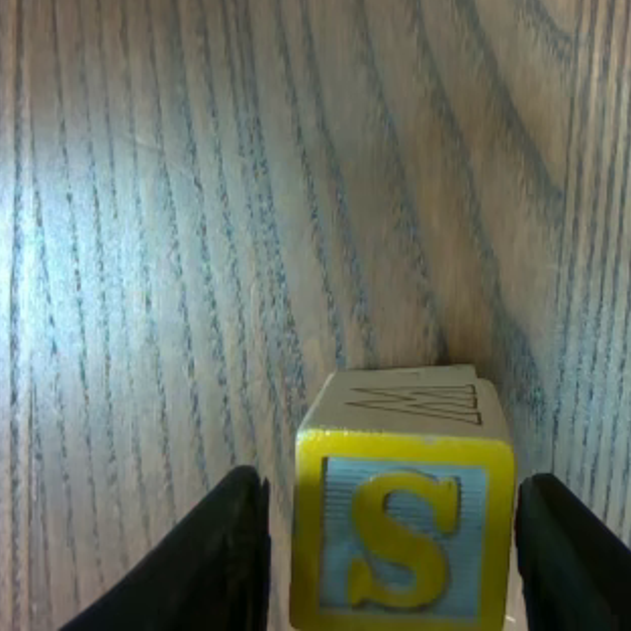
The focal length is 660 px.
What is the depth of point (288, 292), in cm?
14.8
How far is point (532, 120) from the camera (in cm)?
14.2
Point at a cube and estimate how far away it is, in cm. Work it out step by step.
Pixel: (405, 458)
Edges: (296, 498), (512, 498)
Size in the image = 512 - 296 = 216 px
Physical size: about 2.8 cm
Distance from the camera = focal length * physical size / size in the image = 660 * 2.8 / 216 = 8.6 cm
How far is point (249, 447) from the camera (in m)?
0.15
